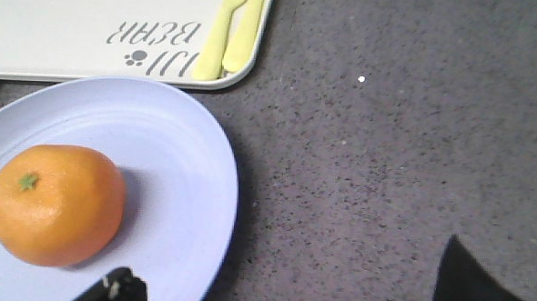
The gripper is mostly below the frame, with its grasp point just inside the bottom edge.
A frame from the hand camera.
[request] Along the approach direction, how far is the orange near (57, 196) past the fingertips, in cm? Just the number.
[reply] 12.6
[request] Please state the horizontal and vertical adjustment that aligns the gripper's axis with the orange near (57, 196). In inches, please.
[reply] left: 4.9 / down: 1.1
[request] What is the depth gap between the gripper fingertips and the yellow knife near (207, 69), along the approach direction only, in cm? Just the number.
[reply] 26.4
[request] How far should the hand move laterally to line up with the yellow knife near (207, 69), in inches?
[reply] left: 2.4
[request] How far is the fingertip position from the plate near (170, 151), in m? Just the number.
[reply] 0.221
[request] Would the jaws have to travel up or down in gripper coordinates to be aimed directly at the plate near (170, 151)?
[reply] down
